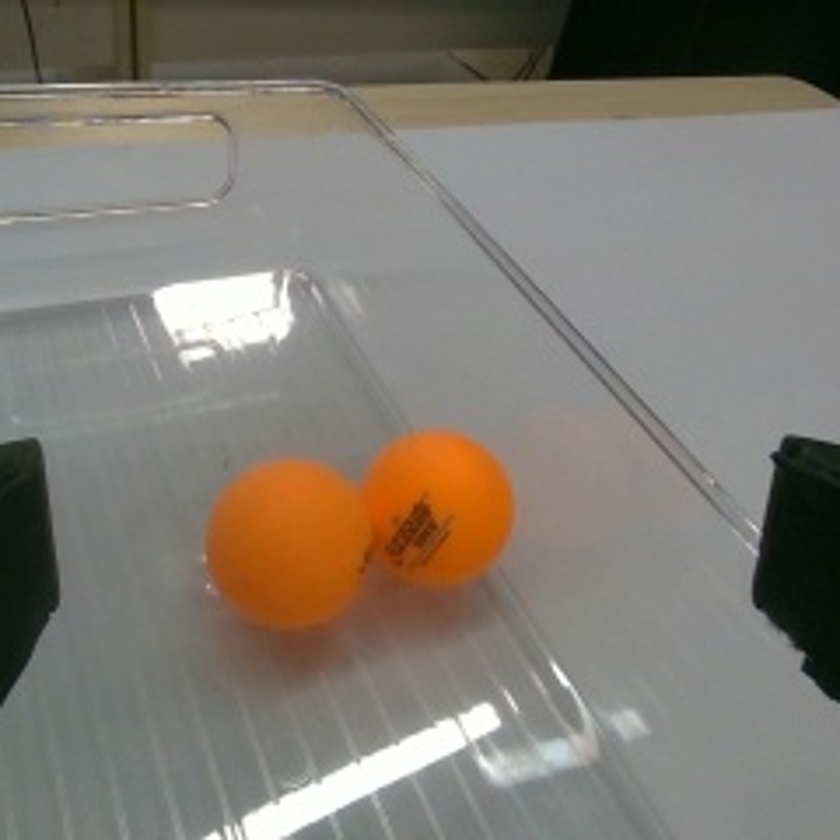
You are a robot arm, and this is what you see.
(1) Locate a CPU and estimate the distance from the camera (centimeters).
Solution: No CPU in view.
(2) What gripper opening do I need for the ball at [358, 526]? (in centimeters) Number only.
Solution: 3.8
